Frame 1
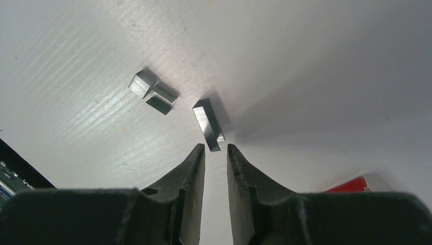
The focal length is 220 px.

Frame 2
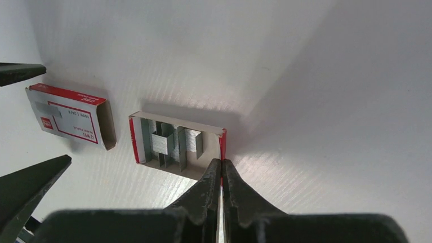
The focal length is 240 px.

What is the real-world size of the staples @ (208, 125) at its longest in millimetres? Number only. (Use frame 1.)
38

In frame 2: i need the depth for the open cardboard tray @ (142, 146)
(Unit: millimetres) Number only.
165

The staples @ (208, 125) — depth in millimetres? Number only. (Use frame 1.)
147

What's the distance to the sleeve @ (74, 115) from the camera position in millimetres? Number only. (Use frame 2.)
176

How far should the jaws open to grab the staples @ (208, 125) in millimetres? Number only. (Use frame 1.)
12

